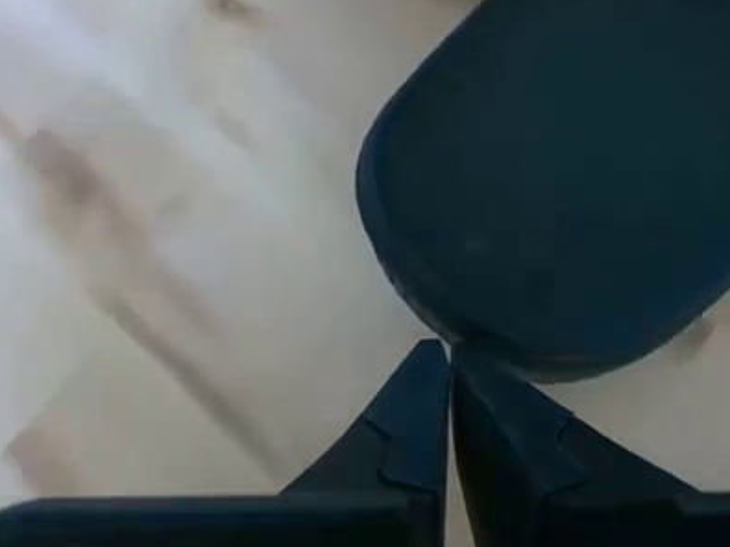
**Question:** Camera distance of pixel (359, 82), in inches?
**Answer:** About 6.2in from the camera.

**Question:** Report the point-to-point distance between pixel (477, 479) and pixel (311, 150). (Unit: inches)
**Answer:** roughly 3.8in

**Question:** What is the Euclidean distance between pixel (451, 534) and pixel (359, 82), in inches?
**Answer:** Estimated: 4.4in.

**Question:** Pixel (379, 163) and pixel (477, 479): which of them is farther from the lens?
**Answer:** That would be pixel (379, 163).

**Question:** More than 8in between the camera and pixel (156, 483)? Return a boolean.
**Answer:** False

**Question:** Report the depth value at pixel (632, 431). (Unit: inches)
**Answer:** It's about 4.8in away.

